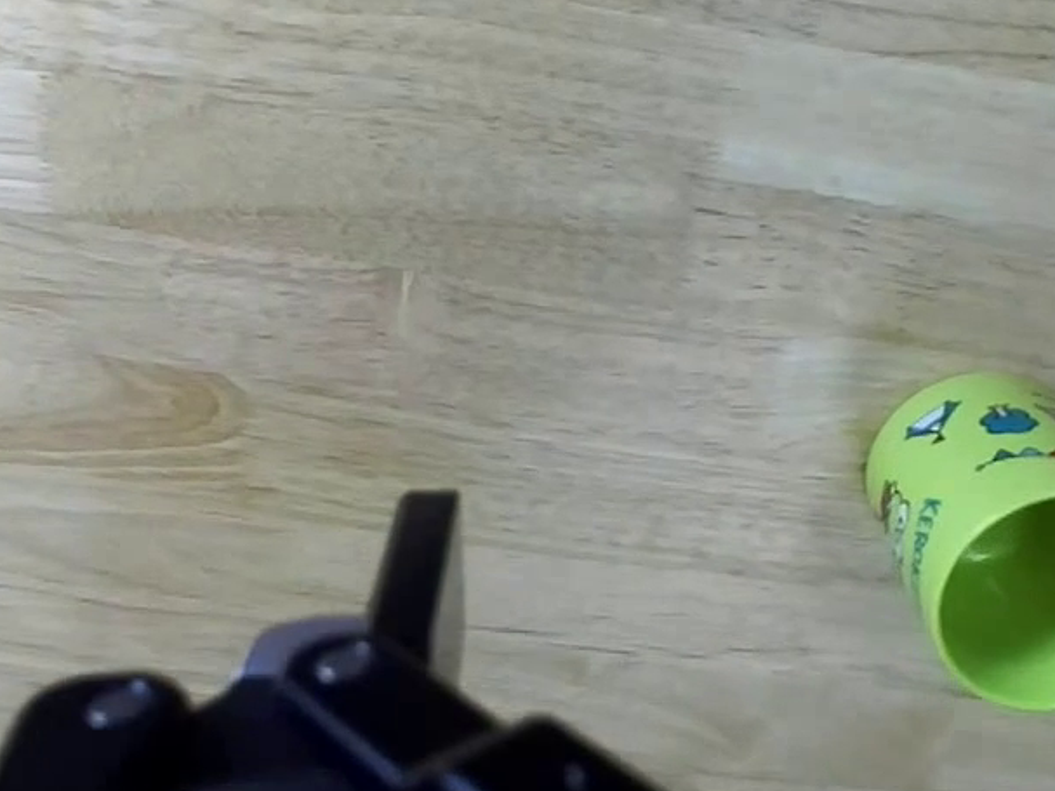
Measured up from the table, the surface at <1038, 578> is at 28 mm.
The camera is 440 mm above the table.
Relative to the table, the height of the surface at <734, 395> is 0 mm.
